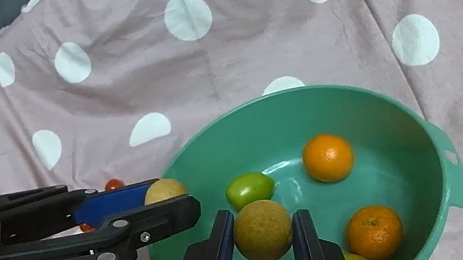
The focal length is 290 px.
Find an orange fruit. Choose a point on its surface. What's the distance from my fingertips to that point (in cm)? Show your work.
Where the fingertips would meet: pixel (265, 223), depth ~ 12.9 cm
Orange fruit: pixel (326, 156), depth ~ 24.4 cm
Forward = object depth - fingertip depth = 24.4 - 12.9 = 11.5 cm
Right of the fingertips ~ 5.3 cm
Down from the fingertips ~ -2.4 cm
Distance = sqrt(forward**2 + right**2 + down**2) = sqrt(11.5**2 + 5.3**2 + (-2.4)**2) = 12.9 cm
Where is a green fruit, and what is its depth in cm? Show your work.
Position in the image: (250, 186)
Edge pixels: (227, 198), (273, 180)
Apparent size = sqrt((273 - 227)**2 + (198 - 180)**2) = 49 px
Actual size ~ 4.5 cm
Distance from the camera = focal length * actual size / apparent size = 290 * 4.5 / 49 = 26.6 cm
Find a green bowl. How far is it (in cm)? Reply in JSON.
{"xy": [408, 169], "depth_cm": 20.7}
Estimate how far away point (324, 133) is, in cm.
26.7
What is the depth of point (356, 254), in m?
0.182
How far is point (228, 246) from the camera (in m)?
0.100
